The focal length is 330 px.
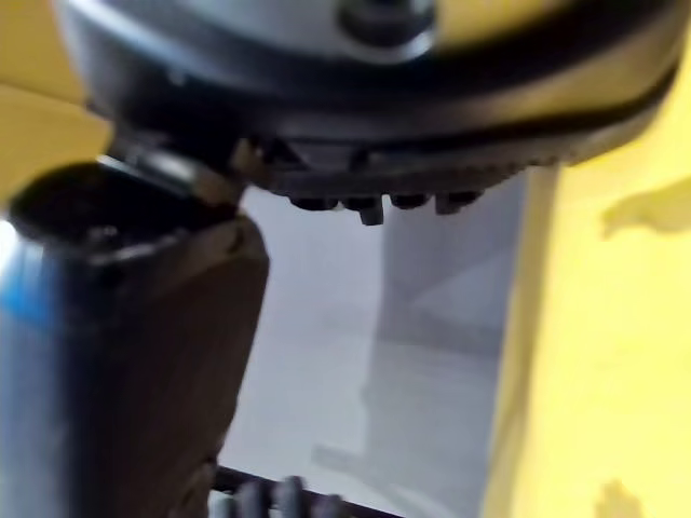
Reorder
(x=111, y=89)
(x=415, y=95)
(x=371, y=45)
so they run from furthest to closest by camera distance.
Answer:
(x=111, y=89), (x=371, y=45), (x=415, y=95)

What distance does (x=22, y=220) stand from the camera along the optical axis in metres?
0.135

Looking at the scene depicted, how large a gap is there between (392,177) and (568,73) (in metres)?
0.056

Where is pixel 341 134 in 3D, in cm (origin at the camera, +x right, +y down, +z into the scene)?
(-0.4, -3.7, 9.0)

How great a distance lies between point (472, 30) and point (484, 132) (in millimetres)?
44

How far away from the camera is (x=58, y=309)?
14.6 centimetres

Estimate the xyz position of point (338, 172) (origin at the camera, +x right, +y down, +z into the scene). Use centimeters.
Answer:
(-0.5, -2.9, 9.8)

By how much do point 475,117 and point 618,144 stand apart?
4.6cm

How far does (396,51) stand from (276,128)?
0.144ft

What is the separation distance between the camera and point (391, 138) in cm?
9.0

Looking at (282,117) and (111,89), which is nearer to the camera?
(282,117)

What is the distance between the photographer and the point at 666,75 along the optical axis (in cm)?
8.6

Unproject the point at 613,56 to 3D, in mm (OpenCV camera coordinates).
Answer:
(65, -53, 80)

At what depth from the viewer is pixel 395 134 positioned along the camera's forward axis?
89 mm

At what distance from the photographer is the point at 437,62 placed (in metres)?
0.110

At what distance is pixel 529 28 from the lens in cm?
10.1

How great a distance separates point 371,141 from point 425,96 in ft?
0.064

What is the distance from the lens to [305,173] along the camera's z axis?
0.100 m

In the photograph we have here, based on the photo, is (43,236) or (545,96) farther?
(43,236)

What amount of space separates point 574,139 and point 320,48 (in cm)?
7.9

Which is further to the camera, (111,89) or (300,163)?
(111,89)

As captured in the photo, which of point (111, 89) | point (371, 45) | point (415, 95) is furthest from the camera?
point (111, 89)

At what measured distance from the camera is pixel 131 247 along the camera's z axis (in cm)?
14.4
